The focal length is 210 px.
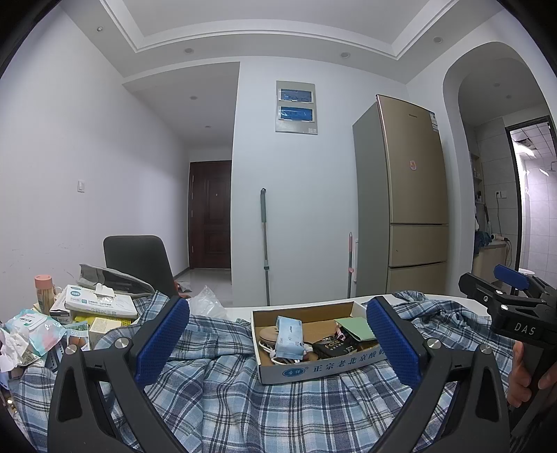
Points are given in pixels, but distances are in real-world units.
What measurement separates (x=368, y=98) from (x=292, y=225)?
136.5 centimetres

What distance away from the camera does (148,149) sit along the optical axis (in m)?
2.231

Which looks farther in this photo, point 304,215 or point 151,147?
point 151,147

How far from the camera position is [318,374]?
0.846 feet

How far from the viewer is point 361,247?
1.498 meters

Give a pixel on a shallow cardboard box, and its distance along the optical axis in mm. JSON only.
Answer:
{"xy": [320, 368], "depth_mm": 256}

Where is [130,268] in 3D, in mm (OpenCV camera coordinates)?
(-690, 153, 818)

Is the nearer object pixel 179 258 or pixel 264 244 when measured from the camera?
pixel 264 244

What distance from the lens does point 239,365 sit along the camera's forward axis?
0.293 m

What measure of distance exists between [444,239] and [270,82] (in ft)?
5.819

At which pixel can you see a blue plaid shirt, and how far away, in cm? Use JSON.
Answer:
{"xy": [278, 401], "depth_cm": 21.5}

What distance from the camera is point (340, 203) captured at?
5.048 ft

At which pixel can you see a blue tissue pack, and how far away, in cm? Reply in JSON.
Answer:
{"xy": [290, 336], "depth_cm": 29.1}

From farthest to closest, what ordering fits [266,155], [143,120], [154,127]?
[154,127]
[143,120]
[266,155]

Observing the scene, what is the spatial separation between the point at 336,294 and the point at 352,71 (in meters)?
2.019

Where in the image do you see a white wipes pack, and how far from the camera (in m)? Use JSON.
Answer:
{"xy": [99, 301], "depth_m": 0.309}

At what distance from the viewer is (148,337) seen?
0.070m

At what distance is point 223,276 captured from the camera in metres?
3.645

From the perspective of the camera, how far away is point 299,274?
5.030ft

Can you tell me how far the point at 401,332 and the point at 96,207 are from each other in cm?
210.3

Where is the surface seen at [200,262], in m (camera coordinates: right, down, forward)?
(-1.551, 0.543, 4.051)
